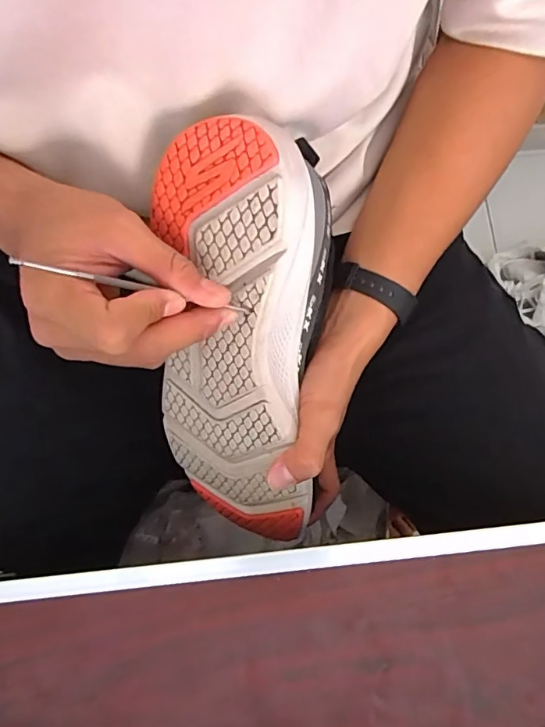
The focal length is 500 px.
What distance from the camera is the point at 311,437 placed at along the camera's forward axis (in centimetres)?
30.0

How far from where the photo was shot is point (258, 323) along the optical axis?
0.289 m

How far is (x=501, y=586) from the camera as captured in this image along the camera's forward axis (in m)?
0.256

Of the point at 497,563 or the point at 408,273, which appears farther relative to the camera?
the point at 408,273

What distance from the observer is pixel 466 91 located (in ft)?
1.048

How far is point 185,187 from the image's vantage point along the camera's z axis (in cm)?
28.9

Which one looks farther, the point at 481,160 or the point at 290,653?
the point at 481,160

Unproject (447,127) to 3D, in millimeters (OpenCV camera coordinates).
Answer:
(113, -149, 326)

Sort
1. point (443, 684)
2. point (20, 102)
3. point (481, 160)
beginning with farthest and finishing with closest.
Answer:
point (481, 160), point (20, 102), point (443, 684)

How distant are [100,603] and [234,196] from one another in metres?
0.229

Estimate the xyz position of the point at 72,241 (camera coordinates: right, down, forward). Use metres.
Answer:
(-0.096, -0.058, 0.256)

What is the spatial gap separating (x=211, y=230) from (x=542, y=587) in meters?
0.266

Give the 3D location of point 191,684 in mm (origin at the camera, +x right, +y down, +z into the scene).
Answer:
(-41, 167, 250)

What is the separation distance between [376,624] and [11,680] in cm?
19.3

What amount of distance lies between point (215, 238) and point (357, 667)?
243 millimetres

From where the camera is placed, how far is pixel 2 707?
0.829 feet

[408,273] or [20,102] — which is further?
[408,273]

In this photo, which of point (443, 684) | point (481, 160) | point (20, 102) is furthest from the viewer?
point (481, 160)

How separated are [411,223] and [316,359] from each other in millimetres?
108

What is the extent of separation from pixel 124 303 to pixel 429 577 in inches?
8.24

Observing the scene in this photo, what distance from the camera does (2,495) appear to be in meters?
0.354

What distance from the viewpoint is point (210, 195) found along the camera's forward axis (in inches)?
11.12

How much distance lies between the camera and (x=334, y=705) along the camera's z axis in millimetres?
246
